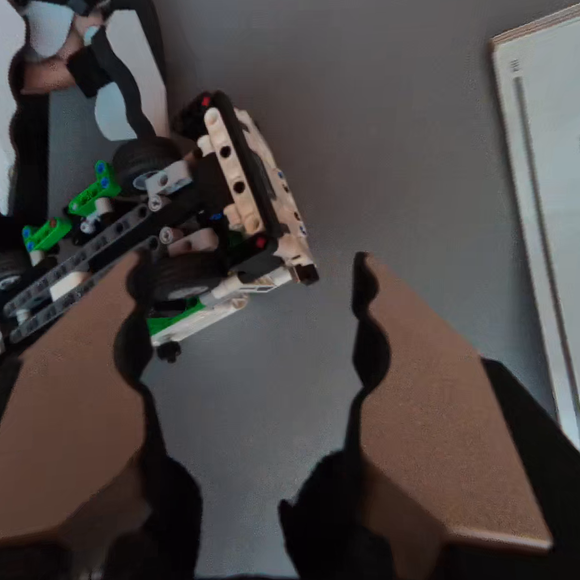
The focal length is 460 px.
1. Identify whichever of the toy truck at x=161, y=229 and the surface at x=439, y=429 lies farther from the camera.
toy truck at x=161, y=229
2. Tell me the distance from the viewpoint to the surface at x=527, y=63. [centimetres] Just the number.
20.9
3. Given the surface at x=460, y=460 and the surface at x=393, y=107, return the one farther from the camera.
surface at x=393, y=107
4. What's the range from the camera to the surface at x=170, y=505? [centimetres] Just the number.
28.4
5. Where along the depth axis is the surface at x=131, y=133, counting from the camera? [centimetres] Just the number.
27.4
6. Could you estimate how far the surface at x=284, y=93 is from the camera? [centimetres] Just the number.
26.7
